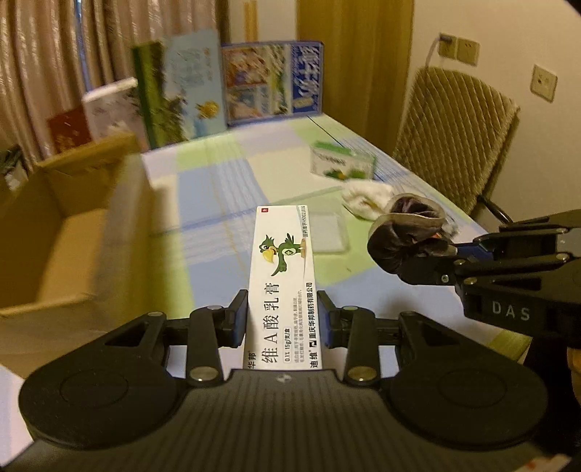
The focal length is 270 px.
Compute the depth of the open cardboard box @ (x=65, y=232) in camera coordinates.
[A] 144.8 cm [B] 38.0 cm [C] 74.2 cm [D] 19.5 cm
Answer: B
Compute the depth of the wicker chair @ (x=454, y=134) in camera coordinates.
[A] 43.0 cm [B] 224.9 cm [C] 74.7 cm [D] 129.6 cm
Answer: C
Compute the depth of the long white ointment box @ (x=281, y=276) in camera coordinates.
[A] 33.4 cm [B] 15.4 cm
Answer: B
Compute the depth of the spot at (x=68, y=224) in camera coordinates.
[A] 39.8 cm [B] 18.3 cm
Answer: A
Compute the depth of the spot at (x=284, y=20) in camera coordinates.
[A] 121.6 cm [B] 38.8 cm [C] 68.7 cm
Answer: C
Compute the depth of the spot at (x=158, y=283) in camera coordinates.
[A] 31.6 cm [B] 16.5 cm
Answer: A
